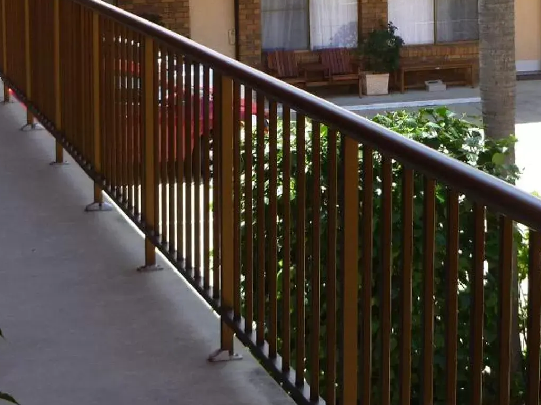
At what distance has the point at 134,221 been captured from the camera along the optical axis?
651 cm

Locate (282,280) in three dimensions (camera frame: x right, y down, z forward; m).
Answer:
(0.04, 0.23, 4.57)

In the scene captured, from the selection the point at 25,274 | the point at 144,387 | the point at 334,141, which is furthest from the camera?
the point at 25,274

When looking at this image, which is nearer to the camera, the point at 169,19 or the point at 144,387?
the point at 144,387

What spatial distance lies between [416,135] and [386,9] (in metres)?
22.4

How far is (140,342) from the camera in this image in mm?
5595

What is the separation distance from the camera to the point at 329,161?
4.13m

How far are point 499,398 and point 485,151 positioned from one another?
6209 millimetres

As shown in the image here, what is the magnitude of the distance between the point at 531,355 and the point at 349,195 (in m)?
1.15

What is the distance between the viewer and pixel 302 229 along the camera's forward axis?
4362 mm

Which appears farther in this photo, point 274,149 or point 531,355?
point 274,149

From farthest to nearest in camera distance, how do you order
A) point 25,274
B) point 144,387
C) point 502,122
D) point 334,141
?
point 502,122, point 25,274, point 144,387, point 334,141

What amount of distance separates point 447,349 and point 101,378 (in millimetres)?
2075

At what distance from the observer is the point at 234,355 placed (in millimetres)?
5354

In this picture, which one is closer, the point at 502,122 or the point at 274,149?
the point at 274,149

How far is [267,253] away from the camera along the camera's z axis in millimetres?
4734

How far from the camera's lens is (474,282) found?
10.5 ft

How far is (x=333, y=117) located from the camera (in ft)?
13.2

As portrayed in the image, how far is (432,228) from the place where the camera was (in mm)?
3335

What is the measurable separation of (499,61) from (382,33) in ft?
59.8

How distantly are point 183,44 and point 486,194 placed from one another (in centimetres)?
264

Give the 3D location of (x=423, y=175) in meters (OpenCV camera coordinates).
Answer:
(0.34, -0.06, 3.40)

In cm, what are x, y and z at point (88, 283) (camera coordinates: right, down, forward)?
(-74, 33, 639)
